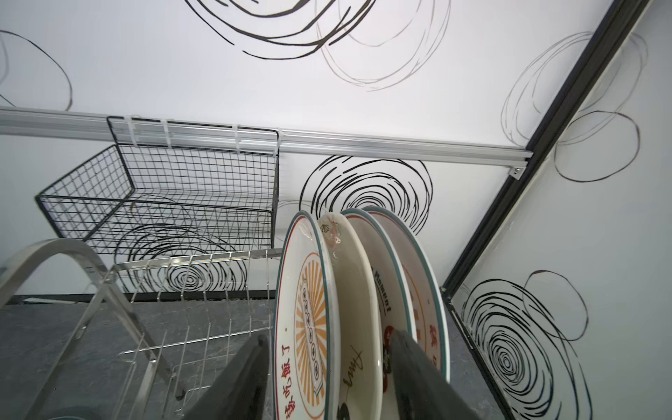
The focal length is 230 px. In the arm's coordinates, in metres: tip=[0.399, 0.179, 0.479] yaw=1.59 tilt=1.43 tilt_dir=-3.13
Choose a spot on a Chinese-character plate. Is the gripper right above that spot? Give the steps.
Chinese-character plate: pixel (306, 346)
Spot straight below the gripper: (319, 394)
Gap right in the image ≈ -0.010 m
Gap up in the image ≈ 0.063 m
Image right, in the arm's axes = (cos(yaw), sin(yaw)) = (cos(1.59), sin(1.59)) = (-0.019, 1.000)
Image up, in the arm's axes = (-sin(yaw), cos(yaw)) = (-1.000, -0.019)
Move = gap right × image right + gap up × image up = -0.010 × (-0.019, 1.000) + 0.063 × (-1.000, -0.019) = (-0.063, -0.011) m
Target = tip + move = (0.399, 0.179) + (-0.063, -0.011) = (0.336, 0.168) m
Distance to move = √((-0.063)² + (-0.011)²) = 0.064 m
Lined up (within 0.02 m)? 0.064 ≥ 0.02, so no
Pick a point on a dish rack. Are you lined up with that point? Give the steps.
Dish rack: pixel (159, 366)
Spot straight below the gripper: (319, 394)
Gap right in the image ≈ -0.246 m
Gap up in the image ≈ 0.126 m
Image right, in the arm's axes = (cos(yaw), sin(yaw)) = (cos(1.59), sin(1.59)) = (-0.019, 1.000)
Image up, in the arm's axes = (-sin(yaw), cos(yaw)) = (-1.000, -0.019)
Move = gap right × image right + gap up × image up = -0.246 × (-0.019, 1.000) + 0.126 × (-1.000, -0.019) = (-0.121, -0.248) m
Target = tip + move = (0.399, 0.179) + (-0.121, -0.248) = (0.278, -0.069) m
Distance to move = √((-0.121)² + (-0.248)²) = 0.276 m
Lined up (within 0.02 m)? 0.276 ≥ 0.02, so no
